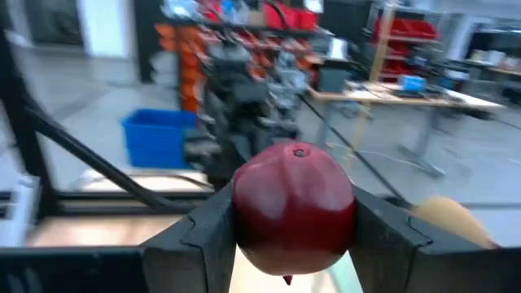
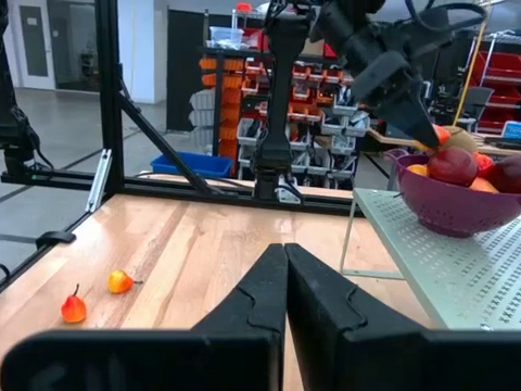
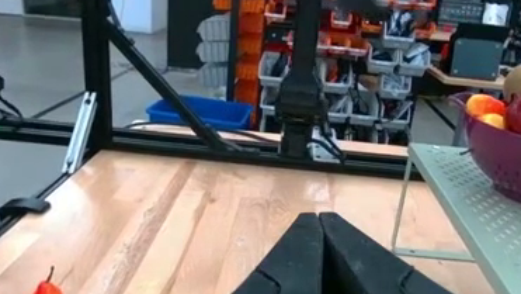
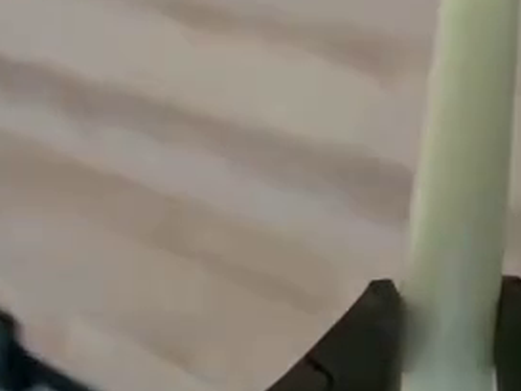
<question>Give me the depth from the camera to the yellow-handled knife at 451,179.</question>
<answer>~0.3 ft</answer>
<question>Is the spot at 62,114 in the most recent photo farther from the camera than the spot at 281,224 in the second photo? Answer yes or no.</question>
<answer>no</answer>
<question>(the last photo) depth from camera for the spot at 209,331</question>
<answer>~1.1 ft</answer>
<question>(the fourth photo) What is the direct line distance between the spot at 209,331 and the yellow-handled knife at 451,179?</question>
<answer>~0.8 ft</answer>
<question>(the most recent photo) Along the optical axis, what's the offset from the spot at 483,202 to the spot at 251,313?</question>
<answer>~0.7 ft</answer>
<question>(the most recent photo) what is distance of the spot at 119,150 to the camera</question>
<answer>~1.1 ft</answer>
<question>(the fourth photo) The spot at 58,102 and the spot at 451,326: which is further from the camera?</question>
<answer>the spot at 58,102</answer>
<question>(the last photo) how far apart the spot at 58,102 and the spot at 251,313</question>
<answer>~0.5 ft</answer>
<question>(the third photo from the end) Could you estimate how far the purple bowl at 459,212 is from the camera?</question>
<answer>~1.2 ft</answer>
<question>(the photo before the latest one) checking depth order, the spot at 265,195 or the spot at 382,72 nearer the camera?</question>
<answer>the spot at 265,195</answer>
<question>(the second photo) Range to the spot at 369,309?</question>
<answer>~0.2 ft</answer>
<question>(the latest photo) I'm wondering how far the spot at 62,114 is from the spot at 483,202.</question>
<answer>~1.0 ft</answer>
